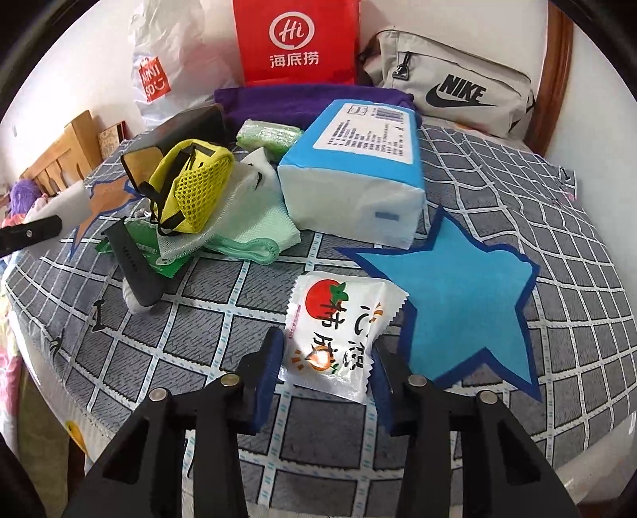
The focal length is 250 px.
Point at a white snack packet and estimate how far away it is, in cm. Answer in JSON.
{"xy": [337, 315], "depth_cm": 11.2}
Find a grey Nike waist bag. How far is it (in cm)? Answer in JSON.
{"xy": [454, 85], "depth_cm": 29.9}
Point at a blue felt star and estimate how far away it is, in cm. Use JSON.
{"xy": [469, 290], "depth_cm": 14.1}
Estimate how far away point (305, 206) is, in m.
0.16
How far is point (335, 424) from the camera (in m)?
0.10
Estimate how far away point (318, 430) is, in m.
0.10
